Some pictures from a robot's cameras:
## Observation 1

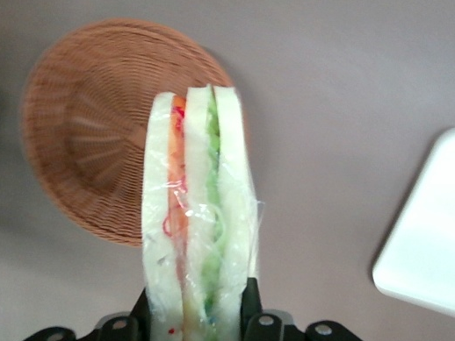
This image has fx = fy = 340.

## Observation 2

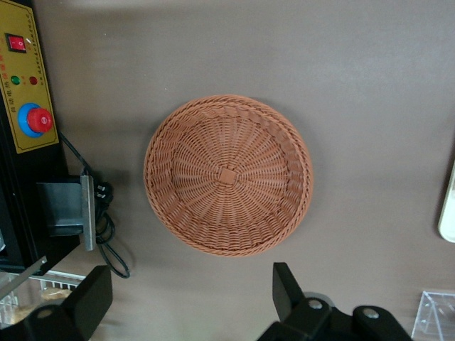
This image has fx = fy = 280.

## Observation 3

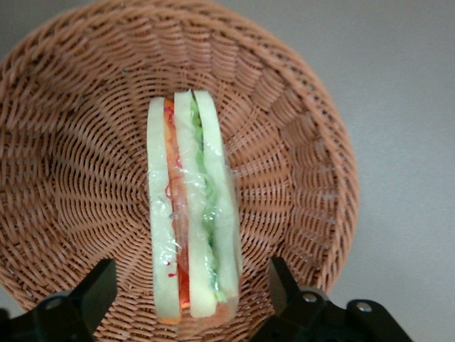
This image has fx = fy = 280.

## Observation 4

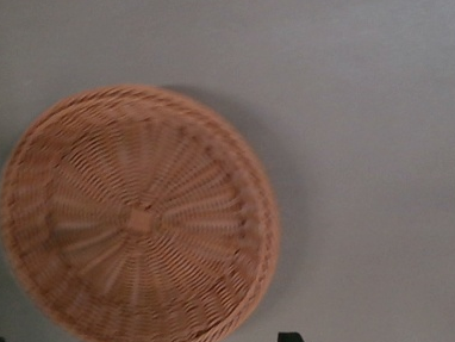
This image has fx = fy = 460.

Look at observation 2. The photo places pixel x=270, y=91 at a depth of 0.472 m.
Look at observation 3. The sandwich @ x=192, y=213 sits 0.158 m from the camera.
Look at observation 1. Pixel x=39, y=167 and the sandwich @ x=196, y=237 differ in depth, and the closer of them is the sandwich @ x=196, y=237.
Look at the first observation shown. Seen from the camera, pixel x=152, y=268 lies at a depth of 0.120 m.
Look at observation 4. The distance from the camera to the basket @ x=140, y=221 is 0.504 m.
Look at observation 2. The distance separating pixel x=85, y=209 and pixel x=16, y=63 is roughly 0.260 m.
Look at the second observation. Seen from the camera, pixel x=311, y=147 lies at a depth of 0.492 m.
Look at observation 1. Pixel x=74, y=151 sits 0.496 m from the camera.
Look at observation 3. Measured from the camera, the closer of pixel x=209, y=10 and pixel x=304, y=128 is pixel x=209, y=10.
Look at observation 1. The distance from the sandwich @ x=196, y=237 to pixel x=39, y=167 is 0.424 m.
